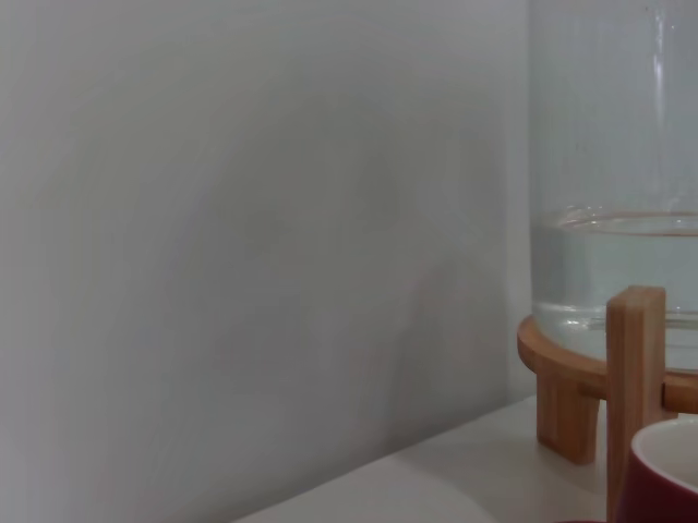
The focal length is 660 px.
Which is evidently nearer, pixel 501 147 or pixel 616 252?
pixel 616 252

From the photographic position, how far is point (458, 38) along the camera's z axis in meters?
0.443

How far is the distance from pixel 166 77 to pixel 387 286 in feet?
0.621

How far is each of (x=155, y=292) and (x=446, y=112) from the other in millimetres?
226

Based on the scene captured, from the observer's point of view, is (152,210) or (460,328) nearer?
(152,210)

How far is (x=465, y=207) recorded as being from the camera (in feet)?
1.537

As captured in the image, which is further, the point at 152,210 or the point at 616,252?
the point at 152,210

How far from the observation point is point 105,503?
35.1 centimetres

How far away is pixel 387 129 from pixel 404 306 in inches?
4.67

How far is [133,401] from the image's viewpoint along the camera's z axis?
0.352 metres

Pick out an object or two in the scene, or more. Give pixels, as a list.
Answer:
- red cup (665, 479)

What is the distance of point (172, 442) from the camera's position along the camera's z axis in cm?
36.7

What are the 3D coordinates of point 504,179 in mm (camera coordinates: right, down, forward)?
(119, -63, 488)

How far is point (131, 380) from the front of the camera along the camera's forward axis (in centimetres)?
35.0

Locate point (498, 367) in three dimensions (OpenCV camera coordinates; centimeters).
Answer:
(12.0, 7.9, 50.9)

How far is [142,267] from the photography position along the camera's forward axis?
0.345 metres

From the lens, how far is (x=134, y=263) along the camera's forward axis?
1.125ft

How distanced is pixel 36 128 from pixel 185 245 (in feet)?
0.299
